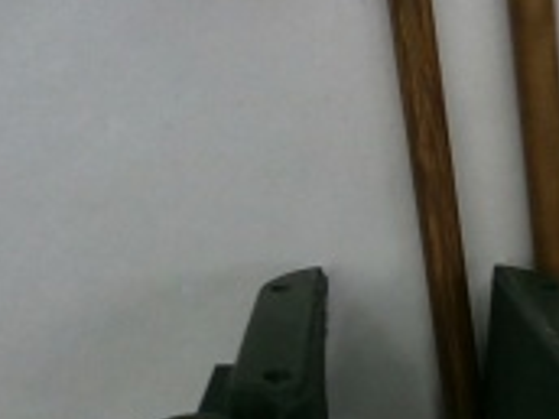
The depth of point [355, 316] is 0.108 m.
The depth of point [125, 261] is 0.111 m.
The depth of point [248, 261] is 0.110 m.
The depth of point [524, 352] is 0.078 m.
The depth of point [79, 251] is 0.112 m.
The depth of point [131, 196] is 0.112 m.
